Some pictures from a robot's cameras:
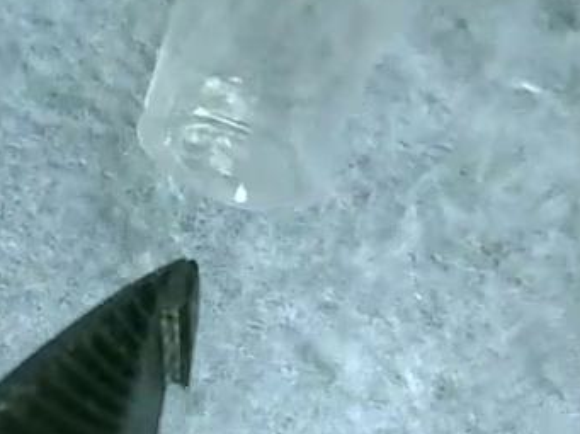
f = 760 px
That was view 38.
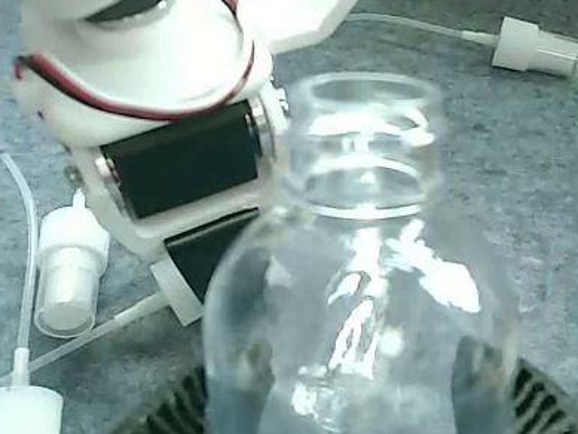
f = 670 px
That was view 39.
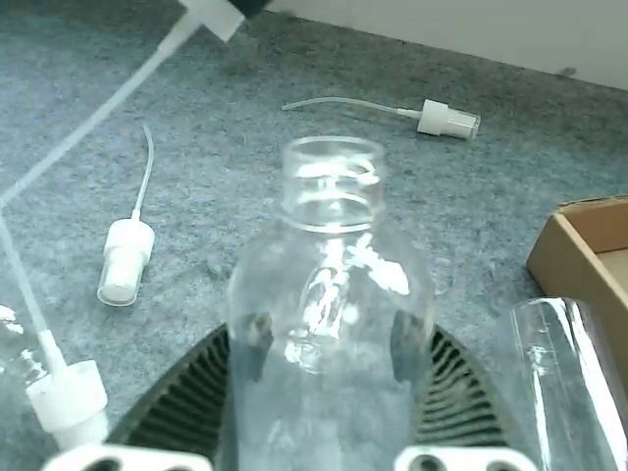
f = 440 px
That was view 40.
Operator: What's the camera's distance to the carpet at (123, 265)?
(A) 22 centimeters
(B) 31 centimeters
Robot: A
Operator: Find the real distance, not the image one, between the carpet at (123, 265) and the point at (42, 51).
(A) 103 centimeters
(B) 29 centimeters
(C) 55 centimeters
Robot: B
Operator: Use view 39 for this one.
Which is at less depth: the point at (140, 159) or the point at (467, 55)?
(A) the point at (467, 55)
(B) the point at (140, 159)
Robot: B
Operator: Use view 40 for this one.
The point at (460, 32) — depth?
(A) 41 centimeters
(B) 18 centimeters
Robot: A
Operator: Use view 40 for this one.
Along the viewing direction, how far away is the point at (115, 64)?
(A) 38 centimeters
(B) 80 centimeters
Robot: A
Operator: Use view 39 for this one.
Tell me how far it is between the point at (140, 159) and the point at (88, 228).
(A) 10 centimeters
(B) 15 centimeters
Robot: A
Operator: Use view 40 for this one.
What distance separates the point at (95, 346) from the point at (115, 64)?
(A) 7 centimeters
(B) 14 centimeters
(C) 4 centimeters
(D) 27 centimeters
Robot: D
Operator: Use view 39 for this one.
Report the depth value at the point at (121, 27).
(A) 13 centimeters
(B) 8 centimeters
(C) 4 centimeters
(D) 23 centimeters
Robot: A
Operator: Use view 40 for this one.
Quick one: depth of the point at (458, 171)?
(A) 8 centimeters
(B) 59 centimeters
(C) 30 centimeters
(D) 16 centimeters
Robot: C
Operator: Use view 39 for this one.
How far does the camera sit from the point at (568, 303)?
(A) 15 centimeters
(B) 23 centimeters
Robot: B
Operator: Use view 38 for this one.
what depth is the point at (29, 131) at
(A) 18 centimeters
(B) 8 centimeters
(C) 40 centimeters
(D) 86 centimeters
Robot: A
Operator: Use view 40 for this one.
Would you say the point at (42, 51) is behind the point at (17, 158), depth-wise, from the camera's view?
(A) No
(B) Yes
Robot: B
